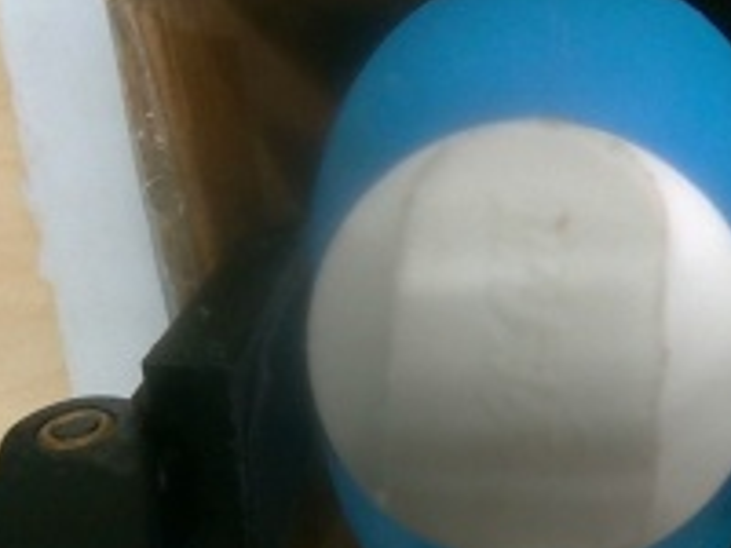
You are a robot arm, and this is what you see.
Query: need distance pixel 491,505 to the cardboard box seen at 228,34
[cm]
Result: Looks like 7.3 cm.
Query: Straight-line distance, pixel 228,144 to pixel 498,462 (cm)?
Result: approx 4.9 cm
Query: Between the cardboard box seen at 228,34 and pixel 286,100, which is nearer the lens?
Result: That would be the cardboard box seen at 228,34.
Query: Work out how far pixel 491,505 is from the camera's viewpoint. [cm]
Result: It's about 7.7 cm away.
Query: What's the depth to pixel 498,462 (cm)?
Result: Depth: 7.6 cm.
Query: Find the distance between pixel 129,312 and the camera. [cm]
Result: I'd estimate 27.9 cm.
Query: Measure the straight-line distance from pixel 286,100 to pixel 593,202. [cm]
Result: Close to 7.5 cm.
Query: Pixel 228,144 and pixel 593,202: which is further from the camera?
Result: Pixel 228,144 is the more distant one.
